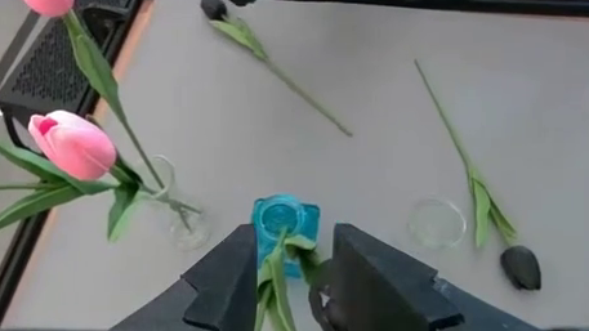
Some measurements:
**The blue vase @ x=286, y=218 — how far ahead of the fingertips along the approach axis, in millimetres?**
248 mm

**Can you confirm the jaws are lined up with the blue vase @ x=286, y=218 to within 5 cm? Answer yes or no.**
No

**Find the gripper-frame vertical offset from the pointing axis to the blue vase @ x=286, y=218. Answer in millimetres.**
Down: 108 mm

